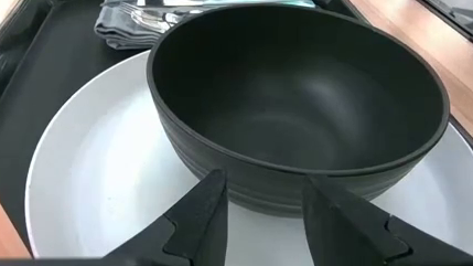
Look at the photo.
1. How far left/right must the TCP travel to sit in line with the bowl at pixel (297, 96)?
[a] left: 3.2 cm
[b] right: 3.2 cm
b
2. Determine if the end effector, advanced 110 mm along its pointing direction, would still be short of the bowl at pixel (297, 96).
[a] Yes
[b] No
a
